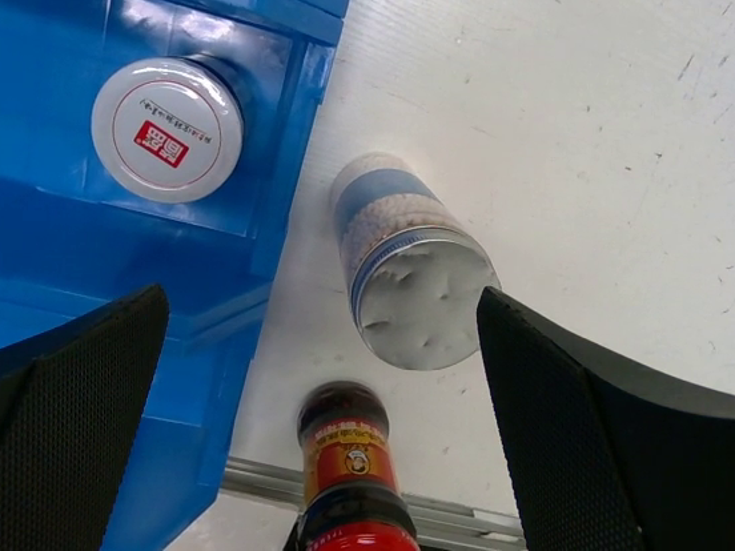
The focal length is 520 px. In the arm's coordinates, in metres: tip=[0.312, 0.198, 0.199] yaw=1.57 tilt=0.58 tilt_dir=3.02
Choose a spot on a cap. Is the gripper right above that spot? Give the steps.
Cap: at (165, 119)
Where the gripper would land: (310, 173)
Error right in the picture ≈ -0.060 m
Error up in the picture ≈ 0.043 m
Picture right, in the arm's axes = (cos(yaw), sin(yaw)) = (cos(1.57), sin(1.57)) = (0.001, 1.000)
Picture up, in the arm's axes = (-sin(yaw), cos(yaw)) = (-1.000, 0.001)
Move = error right × picture right + error up × picture up = -0.060 × (0.001, 1.000) + 0.043 × (-1.000, 0.001) = (-0.043, -0.060) m
Goal = tip + move = (0.312, 0.198) + (-0.043, -0.060) = (0.269, 0.138) m
Distance to move = √((-0.043)² + (-0.060)²) = 0.074 m
Lined up (within 0.02 m)? 0.074 ≥ 0.02, so no
